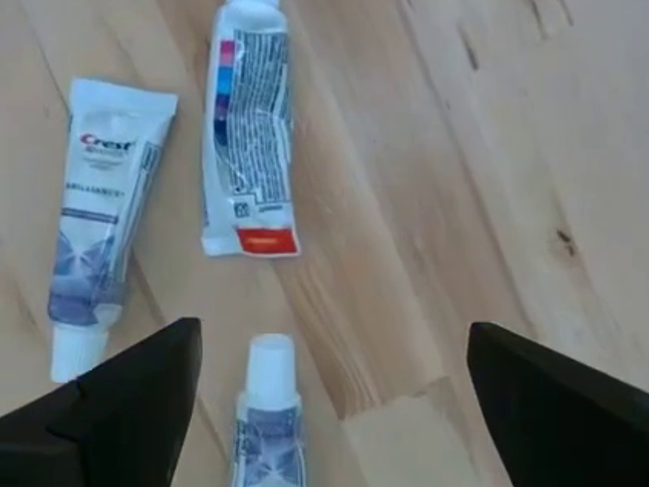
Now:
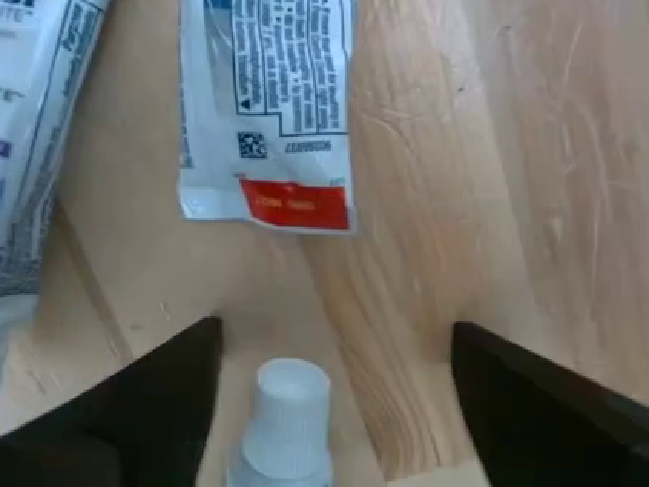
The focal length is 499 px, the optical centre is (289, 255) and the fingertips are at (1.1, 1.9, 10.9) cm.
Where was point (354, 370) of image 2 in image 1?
[311, 343]
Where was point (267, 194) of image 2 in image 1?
[251, 236]
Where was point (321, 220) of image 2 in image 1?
[281, 248]
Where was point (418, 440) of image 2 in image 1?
[357, 389]
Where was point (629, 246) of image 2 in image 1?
[462, 254]
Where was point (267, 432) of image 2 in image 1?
[259, 372]
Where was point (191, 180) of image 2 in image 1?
[208, 233]
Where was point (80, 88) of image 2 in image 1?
[148, 189]
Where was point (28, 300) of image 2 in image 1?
[118, 308]
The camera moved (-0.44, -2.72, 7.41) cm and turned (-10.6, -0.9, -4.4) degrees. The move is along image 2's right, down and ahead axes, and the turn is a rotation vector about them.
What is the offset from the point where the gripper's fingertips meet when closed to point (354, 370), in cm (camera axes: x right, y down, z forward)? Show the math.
Same point in image 1: (311, 343)
Lens distortion: small
Without the rotation = (311, 343) rotated by (10.6, 0.9, 4.4) degrees = (315, 252)
Disparity in y = 252 - 370 = -118 px
Pixels from centre = 252 - 255 = -3 px
Depth = (focal length × move down - pixels from centre × move ahead) / disparity = (499 × (-2.72) - (-3) × 7.41) / (-118) = (-1357.28 - (-22.23)) / (-118) = -1335.05 / (-118) = 11.3 cm
Right of the camera = (x - centre x) × depth / focal length = (354 - 289) × 11.3 / 499 = 1.5 cm
Down from the camera = (y - centre y) × depth / focal length = (370 - 255) × 11.3 / 499 = 2.6 cm
Offset = (right, down, depth) - fingertips = (1.5, 2.6, 11.3) - (1.1, 1.9, 10.9) = (0.4, 0.7, 0.4) cm
Between the fingers? yes
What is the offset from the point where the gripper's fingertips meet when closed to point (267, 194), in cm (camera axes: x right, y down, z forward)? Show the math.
Same point in image 1: (251, 236)
Lens distortion: small
Without the rotation = (251, 236) rotated by (10.6, 0.9, 4.4) degrees = (263, 139)
Disparity in y = 139 - 194 = -55 px
Pixels from centre = 139 - 255 = -116 px
Depth = (focal length × move down - pixels from centre × move ahead) / disparity = (499 × (-2.72) - (-116) × 7.41) / (-55) = (-1357.28 - (-859.56)) / (-55) = -497.72 / (-55) = 9.0 cm
Right of the camera = (x - centre x) × depth / focal length = (267 - 289) × 9.0 / 499 = -0.4 cm
Down from the camera = (y - centre y) × depth / focal length = (194 - 255) × 9.0 / 499 = -1.1 cm
Offset = (right, down, depth) - fingertips = (-0.4, -1.1, 9.0) - (1.1, 1.9, 10.9) = (-1.5, -3.0, -1.9) cm
Between the fingers? no
